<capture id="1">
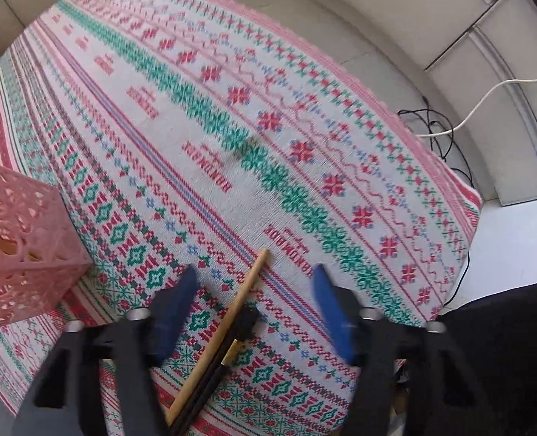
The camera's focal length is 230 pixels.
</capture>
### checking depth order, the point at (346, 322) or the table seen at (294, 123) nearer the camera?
the point at (346, 322)

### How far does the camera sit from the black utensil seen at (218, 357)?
11.9 cm

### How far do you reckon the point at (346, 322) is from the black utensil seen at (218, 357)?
8.4 cm

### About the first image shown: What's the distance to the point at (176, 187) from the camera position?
12.8 cm

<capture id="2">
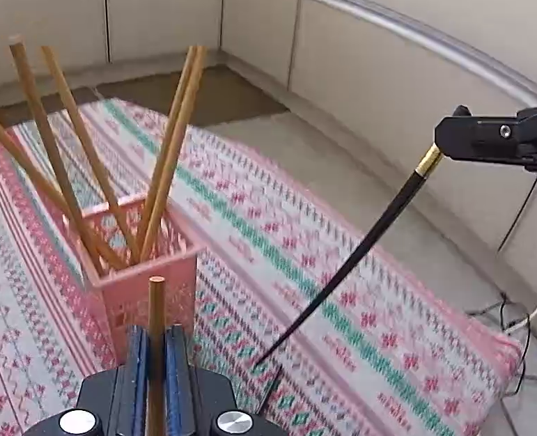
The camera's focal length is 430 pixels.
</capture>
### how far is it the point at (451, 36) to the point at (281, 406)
73.6 cm

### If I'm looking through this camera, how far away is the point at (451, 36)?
72.9 cm

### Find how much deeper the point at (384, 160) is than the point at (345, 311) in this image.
61.0 cm

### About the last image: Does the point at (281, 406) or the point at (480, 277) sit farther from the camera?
the point at (480, 277)

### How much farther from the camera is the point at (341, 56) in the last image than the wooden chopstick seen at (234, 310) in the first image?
87.4 cm

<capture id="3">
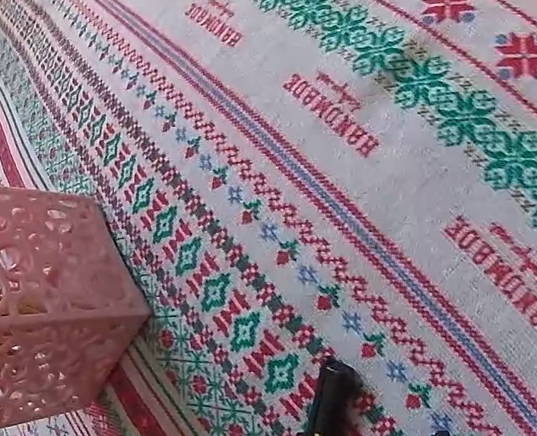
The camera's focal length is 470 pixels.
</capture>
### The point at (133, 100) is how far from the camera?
19.5 cm

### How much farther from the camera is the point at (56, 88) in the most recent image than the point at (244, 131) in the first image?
10.7 cm

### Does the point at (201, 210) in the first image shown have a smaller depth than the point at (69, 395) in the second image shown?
yes

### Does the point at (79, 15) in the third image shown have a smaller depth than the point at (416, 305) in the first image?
no

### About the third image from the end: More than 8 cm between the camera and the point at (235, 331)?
yes

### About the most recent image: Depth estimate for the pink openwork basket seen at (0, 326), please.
11.9 cm

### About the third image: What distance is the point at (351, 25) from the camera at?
14.0 cm

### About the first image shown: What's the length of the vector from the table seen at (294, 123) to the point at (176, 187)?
8.4 cm

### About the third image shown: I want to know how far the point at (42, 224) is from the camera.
16.6 cm

